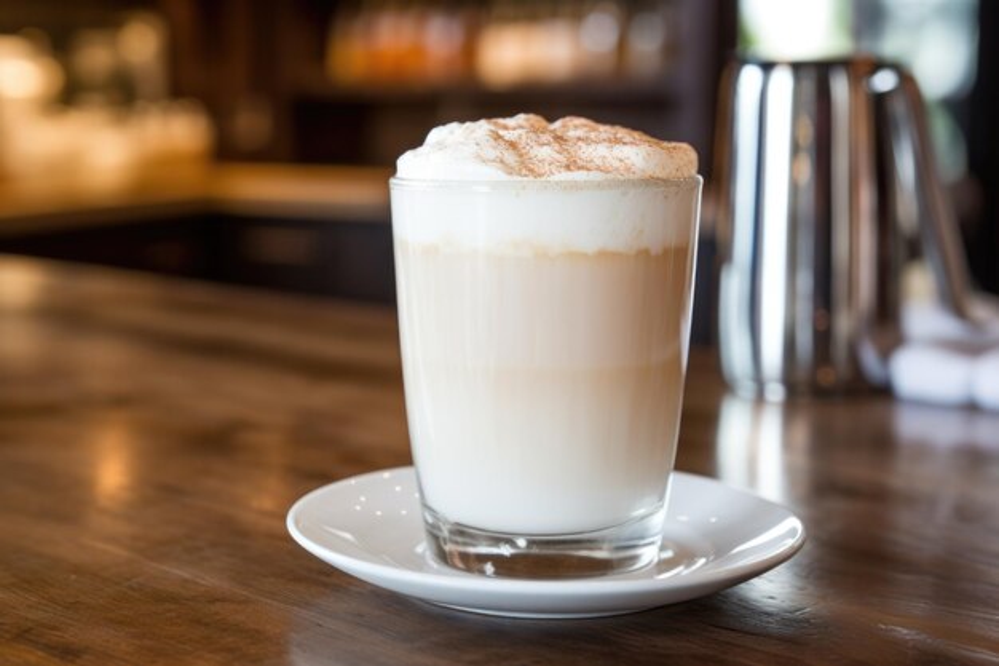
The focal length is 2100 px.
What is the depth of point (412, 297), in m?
0.586
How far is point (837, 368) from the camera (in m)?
0.890
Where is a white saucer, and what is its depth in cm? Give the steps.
Pixel: (680, 574)
Edges: (292, 535), (790, 555)
Apparent size = sqrt((790 - 292)^2 + (555 - 535)^2) = 498 px
Actual size ≈ 14.0 cm
Depth = focal length * actual size / apparent size = 2100 * 14.0 / 498 = 59.0 cm
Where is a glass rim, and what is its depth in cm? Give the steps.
Pixel: (544, 184)
Edges: (388, 184), (701, 184)
Apparent size = 701 - 388 = 313 px
Actual size ≈ 8.3 cm
Depth = focal length * actual size / apparent size = 2100 * 8.3 / 313 = 55.7 cm
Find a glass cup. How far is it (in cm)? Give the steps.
Pixel: (543, 364)
Edges: (543, 575), (546, 182)
Apparent size = sqrt((546 - 543)^2 + (575 - 182)^2) = 393 px
Actual size ≈ 10.7 cm
Depth = focal length * actual size / apparent size = 2100 * 10.7 / 393 = 57.2 cm
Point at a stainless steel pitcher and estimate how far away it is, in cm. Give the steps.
Pixel: (824, 224)
Edges: (808, 393), (837, 61)
Apparent size = sqrt((837 - 808)^2 + (393 - 61)^2) = 333 px
Actual size ≈ 14.2 cm
Depth = focal length * actual size / apparent size = 2100 * 14.2 / 333 = 89.5 cm
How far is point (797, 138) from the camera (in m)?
0.892
